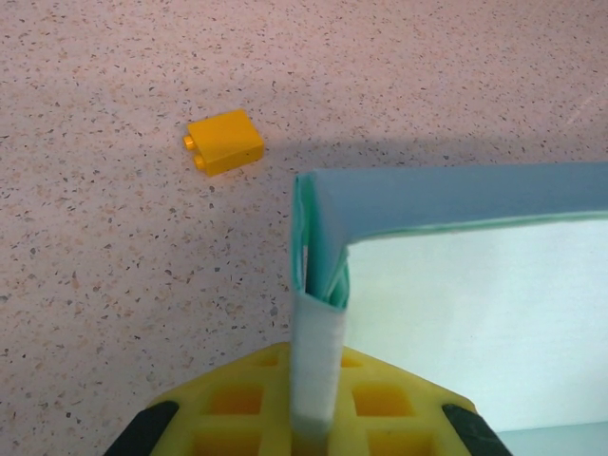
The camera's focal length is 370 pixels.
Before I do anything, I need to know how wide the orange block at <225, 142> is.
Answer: 1.6 inches, roughly.
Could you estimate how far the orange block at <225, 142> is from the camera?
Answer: Close to 8.9 inches.
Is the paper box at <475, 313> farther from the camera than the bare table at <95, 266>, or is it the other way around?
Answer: The bare table sits farther back.
